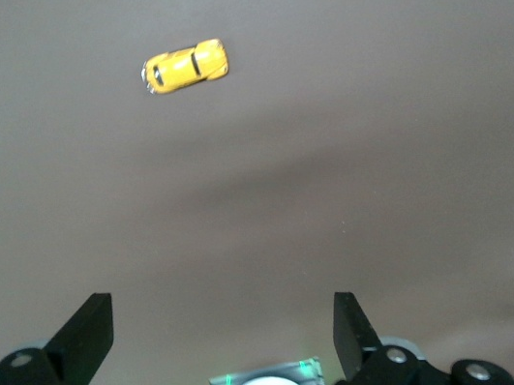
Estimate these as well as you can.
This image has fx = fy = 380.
The yellow beetle car sits on which side of the fingers, left or right?
=> Left
Does the TCP fall short of the yellow beetle car after 170 millimetres along its heading? (Y/N)
=> Y
Is the yellow beetle car higher or lower than the gripper's aim point in the wrist camera, and by what distance? No need to be exact.
=> Up 142 millimetres
